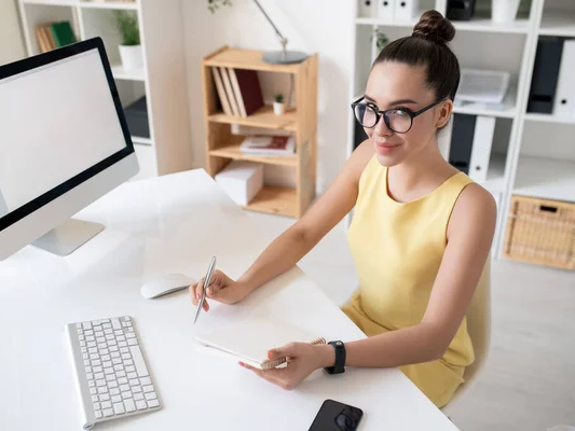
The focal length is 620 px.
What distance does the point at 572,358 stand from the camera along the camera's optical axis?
2.35 m

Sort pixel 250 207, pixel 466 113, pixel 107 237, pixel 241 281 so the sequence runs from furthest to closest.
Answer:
pixel 250 207 → pixel 466 113 → pixel 107 237 → pixel 241 281

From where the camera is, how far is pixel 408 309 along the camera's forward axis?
1526 millimetres

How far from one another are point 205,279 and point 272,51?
6.75 feet

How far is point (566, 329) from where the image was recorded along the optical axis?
2507mm

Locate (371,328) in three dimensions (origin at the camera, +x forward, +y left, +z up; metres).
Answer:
(1.59, -0.22, -0.29)

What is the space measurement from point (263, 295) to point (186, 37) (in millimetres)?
2356

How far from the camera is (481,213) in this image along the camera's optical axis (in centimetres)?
134

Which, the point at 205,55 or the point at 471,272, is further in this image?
the point at 205,55

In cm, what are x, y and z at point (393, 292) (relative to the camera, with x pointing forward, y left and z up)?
(152, -26, -19)

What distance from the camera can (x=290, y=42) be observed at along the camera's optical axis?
10.6 ft

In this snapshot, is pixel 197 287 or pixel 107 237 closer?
pixel 197 287

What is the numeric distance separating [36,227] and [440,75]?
1.03 m

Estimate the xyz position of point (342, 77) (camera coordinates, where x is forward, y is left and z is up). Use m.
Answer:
(3.22, -0.29, 0.72)

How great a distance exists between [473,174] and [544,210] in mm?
363

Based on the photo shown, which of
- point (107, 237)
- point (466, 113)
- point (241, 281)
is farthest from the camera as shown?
point (466, 113)

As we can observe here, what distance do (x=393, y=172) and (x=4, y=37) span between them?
2.75 meters

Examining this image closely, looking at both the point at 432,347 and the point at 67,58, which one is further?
the point at 67,58

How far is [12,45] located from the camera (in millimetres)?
3427

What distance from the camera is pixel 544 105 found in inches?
106

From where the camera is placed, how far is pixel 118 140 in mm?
1784

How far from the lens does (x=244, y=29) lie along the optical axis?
3.28m

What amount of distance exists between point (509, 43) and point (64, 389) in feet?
8.35
